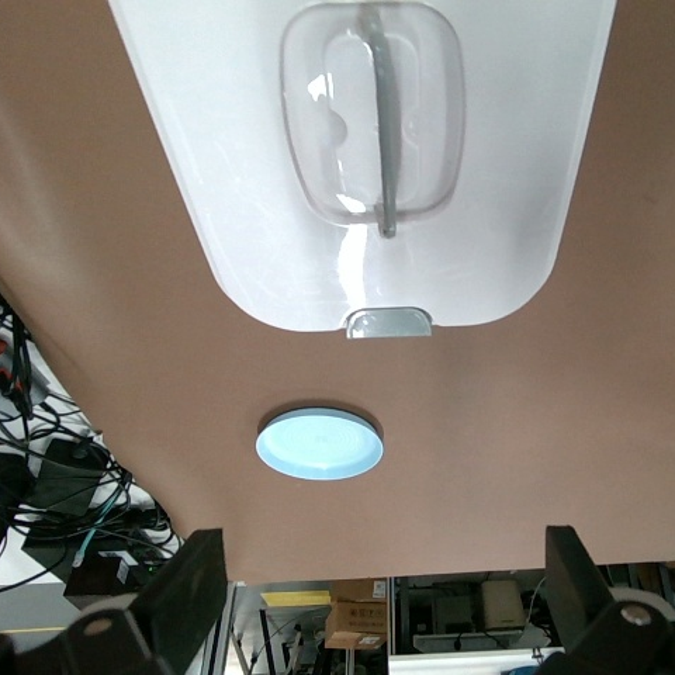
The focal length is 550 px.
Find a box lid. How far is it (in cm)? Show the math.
Pixel: (249, 211)
Endpoints: (170, 165), (578, 165)
Size in pixels = 578 - 170 = 408 px
Physical size ≈ 23.9 cm
Distance from the camera = focal length * physical size / size in pixels = 550 * 23.9 / 408 = 32.2 cm
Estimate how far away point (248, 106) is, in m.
0.287
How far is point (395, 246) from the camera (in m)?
0.360
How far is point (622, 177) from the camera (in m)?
0.505
